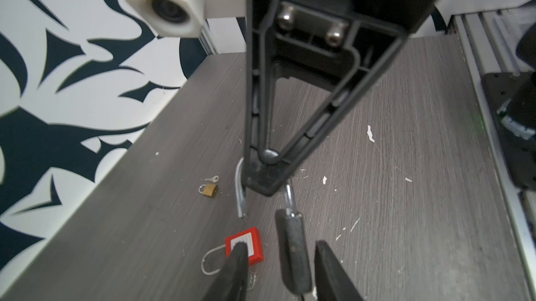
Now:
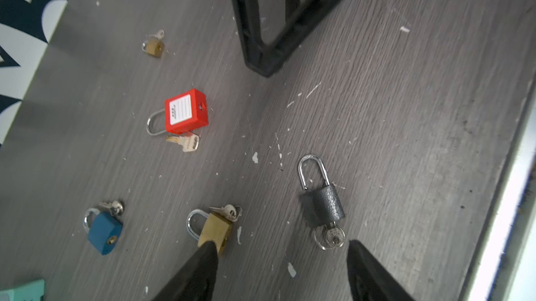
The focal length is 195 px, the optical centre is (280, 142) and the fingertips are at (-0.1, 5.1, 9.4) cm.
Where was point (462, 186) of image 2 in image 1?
out of view
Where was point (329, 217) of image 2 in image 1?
out of view
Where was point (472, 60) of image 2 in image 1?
[463, 201]
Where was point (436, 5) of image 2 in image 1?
[422, 165]
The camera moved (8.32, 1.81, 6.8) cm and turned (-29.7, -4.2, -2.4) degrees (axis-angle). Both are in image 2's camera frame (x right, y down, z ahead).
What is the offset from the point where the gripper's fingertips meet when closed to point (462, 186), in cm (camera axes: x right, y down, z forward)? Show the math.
Match in image 1: out of view, so can't triangulate
Depth by eye ≈ 15.1 cm
Right of the camera ≈ 14.2 cm
Down from the camera ≈ 3.2 cm
Offset = (right, down, depth) − fingertips = (14.2, 3.2, 15.1) − (-0.1, 5.1, 9.4) = (14.3, -1.9, 5.7) cm
Between the fingers? no
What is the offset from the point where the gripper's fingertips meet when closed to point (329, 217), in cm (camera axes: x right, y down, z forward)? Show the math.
Match in image 1: out of view, so can't triangulate
Depth by eye ≈ 16.5 cm
Right of the camera ≈ 4.2 cm
Down from the camera ≈ 5.9 cm
Offset = (right, down, depth) − fingertips = (4.2, 5.9, 16.5) − (-0.1, 5.1, 9.4) = (4.3, 0.8, 7.1) cm
Between the fingers? no
